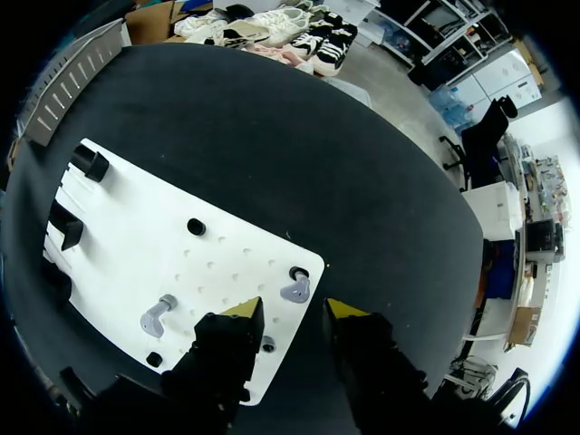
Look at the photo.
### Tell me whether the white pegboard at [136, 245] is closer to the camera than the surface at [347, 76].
yes

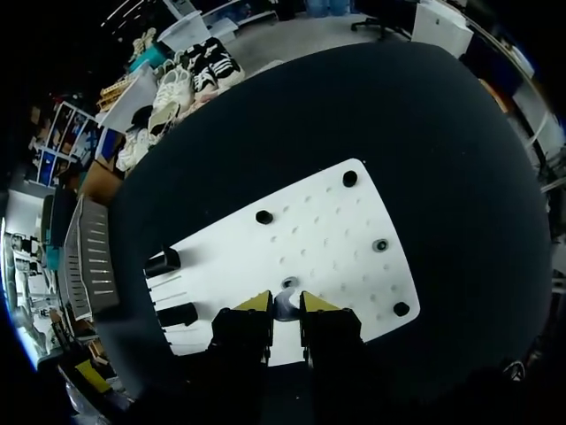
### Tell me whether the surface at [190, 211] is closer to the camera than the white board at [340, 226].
no

